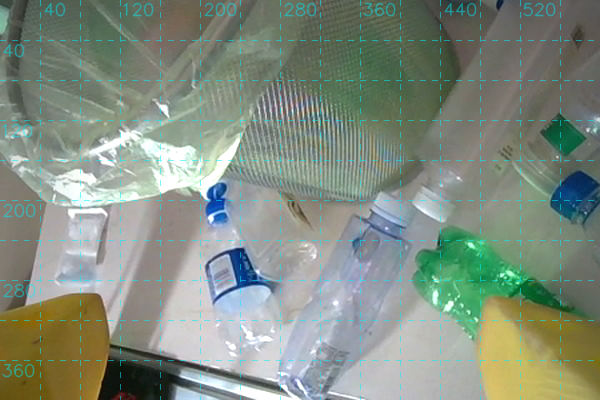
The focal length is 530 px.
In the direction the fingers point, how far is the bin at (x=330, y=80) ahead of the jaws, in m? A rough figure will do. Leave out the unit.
0.23
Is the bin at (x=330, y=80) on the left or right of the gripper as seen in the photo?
right
